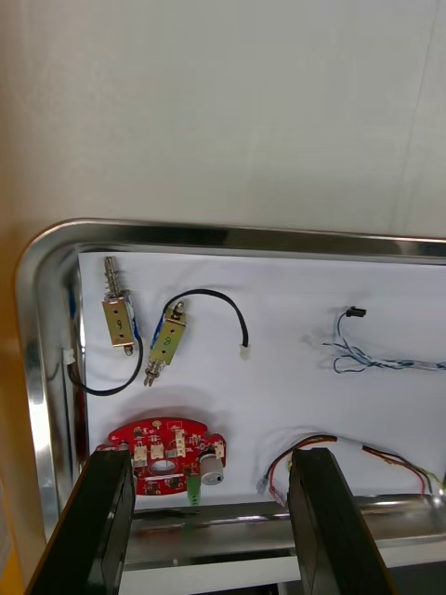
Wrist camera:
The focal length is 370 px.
Between the point at (275, 481) and the circuit board at (163, 451), the nearer to the camera turns out to be the circuit board at (163, 451).
The distance between the lens and the point at (31, 95) is 17.7cm.
Looking at the point at (379, 42) and the point at (382, 453), the one further back is the point at (382, 453).
